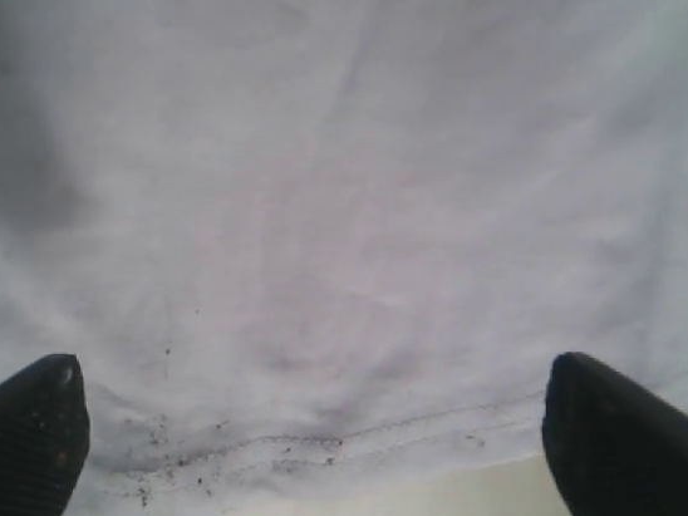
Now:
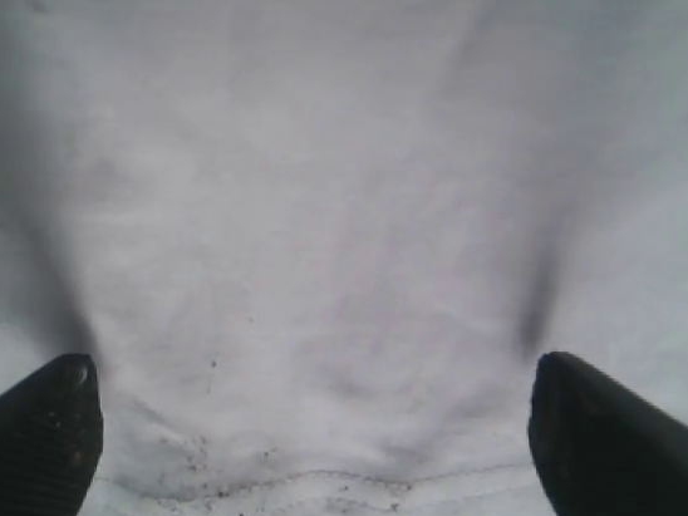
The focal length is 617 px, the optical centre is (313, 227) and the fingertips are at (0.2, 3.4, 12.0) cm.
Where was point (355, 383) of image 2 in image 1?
[289, 358]
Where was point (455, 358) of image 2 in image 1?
[368, 329]
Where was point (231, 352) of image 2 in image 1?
[182, 340]
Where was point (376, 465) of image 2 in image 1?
[311, 426]
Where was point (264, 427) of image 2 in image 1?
[215, 403]
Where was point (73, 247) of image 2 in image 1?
[43, 261]
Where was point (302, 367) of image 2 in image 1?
[243, 348]
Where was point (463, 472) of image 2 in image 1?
[385, 426]
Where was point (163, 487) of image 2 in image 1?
[131, 460]
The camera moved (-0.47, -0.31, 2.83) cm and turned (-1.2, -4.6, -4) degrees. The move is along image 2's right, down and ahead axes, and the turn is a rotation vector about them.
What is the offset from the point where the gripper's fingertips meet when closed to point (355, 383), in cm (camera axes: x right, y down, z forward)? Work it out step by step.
Match in image 1: (289, 358)
Lens distortion: small
With the camera's turn undone = (289, 358) rotated by (1.2, 4.6, 4) degrees = (330, 344)
Parallax in y = 344 − 383 = -39 px
Pixels from centre = 344 − 227 = 117 px
Depth = (focal length × move down − pixels from centre × move ahead) ÷ parallax = (617 × (-0.31) − 117 × 2.83) ÷ (-39) = (-191.27 − 331.11) ÷ (-39) = -522.38 ÷ (-39) = 13.4 cm
Right of the camera = (x − centre x) × depth ÷ focal length = (355 − 313) × 13.4 ÷ 617 = 0.9 cm
Down from the camera = (y − centre y) × depth ÷ focal length = (383 − 227) × 13.4 ÷ 617 = 3.4 cm
From the fingertips = (right, down, depth) − fingertips = (0.9, 3.4, 13.4) − (0.2, 3.4, 12.0) = (0.7, 0.0, 1.4) cm
Would the fingertips close on that exact spot? maybe
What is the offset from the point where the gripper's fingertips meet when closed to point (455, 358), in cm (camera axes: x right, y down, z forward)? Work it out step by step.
Match in image 1: (368, 329)
Lens distortion: small
With the camera's turn undone = (368, 329) rotated by (1.2, 4.6, 4) degrees = (411, 322)
Parallax in x = 411 − 455 = -44 px
Pixels from centre = 411 − 313 = 98 px
Depth = (focal length × move right − pixels from centre × move ahead) ÷ parallax = (617 × (-0.47) − 98 × 2.83) ÷ (-44) = (-289.99 − 277.34) ÷ (-44) = -567.33 ÷ (-44) = 12.9 cm
Right of the camera = (x − centre x) × depth ÷ focal length = (455 − 313) × 12.9 ÷ 617 = 3.0 cm
Down from the camera = (y − centre y) × depth ÷ focal length = (358 − 227) × 12.9 ÷ 617 = 2.7 cm
From the fingertips = (right, down, depth) − fingertips = (3.0, 2.7, 12.9) − (0.2, 3.4, 12.0) = (2.8, -0.7, 0.9) cm
Would the fingertips close on that exact spot? maybe
